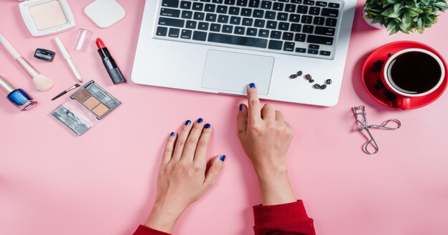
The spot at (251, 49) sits 79.7 cm from the camera.
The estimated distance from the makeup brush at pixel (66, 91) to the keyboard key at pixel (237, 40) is 28.4 cm.
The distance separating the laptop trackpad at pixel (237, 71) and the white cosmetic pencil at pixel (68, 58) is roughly 26.9 cm.
